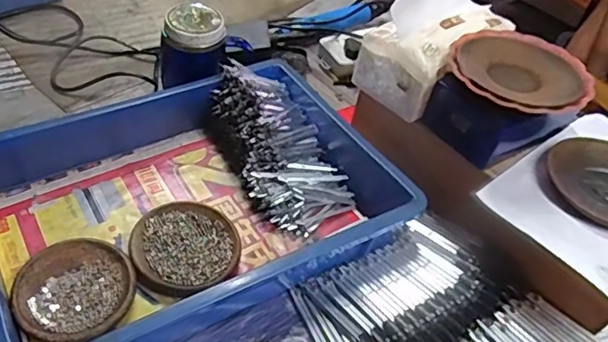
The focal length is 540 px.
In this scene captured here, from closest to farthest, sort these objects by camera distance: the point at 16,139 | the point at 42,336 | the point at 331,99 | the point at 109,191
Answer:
1. the point at 42,336
2. the point at 16,139
3. the point at 109,191
4. the point at 331,99

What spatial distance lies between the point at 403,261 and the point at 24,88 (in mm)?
547

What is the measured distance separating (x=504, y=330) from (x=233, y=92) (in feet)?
1.257

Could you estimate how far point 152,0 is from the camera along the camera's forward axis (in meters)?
0.906

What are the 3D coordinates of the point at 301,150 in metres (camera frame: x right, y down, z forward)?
(-0.008, -0.026, 0.654)

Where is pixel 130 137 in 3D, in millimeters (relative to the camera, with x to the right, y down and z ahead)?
(-216, -42, 635)

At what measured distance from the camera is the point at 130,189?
613 mm

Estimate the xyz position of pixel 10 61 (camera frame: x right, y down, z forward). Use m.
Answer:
(-0.443, -0.165, 0.735)

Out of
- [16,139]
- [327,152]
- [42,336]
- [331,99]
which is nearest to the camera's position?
[42,336]

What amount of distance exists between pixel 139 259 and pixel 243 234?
12.1 cm

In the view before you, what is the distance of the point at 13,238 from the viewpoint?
529mm

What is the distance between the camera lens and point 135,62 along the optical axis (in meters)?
0.776

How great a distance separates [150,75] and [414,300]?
0.474m

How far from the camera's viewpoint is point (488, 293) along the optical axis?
22.98 inches

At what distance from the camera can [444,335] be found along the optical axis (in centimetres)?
54.1

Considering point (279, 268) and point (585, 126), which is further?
point (585, 126)

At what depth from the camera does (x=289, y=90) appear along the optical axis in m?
0.708

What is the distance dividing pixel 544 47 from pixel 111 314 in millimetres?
521

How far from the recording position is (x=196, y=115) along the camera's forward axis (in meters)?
0.674

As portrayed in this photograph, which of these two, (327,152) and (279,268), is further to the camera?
(327,152)

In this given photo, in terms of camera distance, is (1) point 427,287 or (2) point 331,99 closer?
(1) point 427,287

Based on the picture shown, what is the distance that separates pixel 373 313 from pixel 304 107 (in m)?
0.271

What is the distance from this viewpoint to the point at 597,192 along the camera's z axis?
59.5cm
